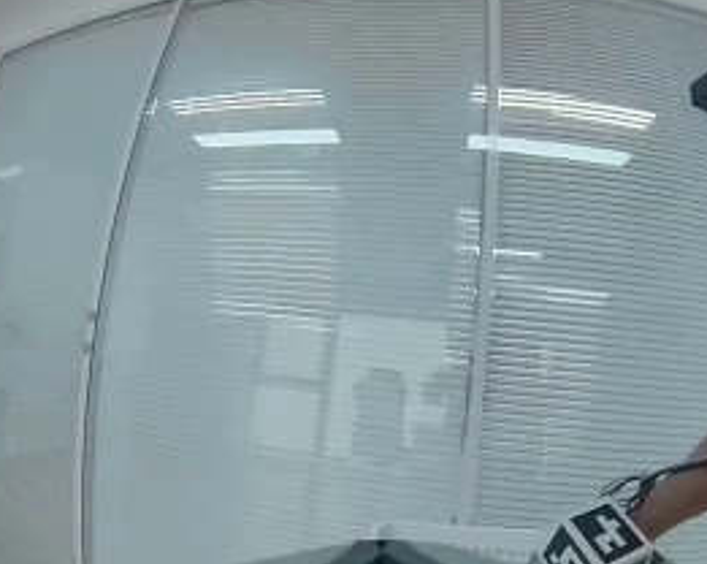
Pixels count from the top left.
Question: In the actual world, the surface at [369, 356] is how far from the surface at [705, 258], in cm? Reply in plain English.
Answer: Somewhere around 93.2 centimeters.

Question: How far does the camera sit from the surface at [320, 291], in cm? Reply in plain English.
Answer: Looks like 105.4 centimeters.

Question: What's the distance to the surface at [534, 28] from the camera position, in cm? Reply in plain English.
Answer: The camera is 112.4 centimeters from the surface at [534, 28].

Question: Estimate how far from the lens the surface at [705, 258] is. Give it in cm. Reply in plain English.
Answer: Its depth is about 86.8 centimeters.

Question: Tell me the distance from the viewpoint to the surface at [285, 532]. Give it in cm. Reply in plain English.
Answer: It's 93.3 centimeters away.

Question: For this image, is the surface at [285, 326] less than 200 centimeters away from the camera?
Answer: Yes

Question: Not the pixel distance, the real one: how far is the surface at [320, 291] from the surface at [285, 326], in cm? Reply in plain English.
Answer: The distance is about 12.9 centimeters.

